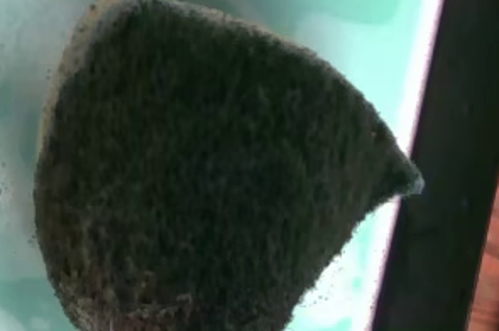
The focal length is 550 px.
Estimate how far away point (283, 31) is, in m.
0.19
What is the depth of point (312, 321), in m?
0.19
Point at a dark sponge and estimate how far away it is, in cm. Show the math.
Pixel: (219, 166)
Edge pixels: (44, 126), (293, 307)
Span in pixels = √((293 − 44)² + (307 − 126)²) = 308 px
Actual span ≈ 4.2 cm
Distance = focal length × actual span ÷ span in pixels = 550 × 4.2 ÷ 308 = 7.5 cm
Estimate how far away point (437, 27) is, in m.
0.20
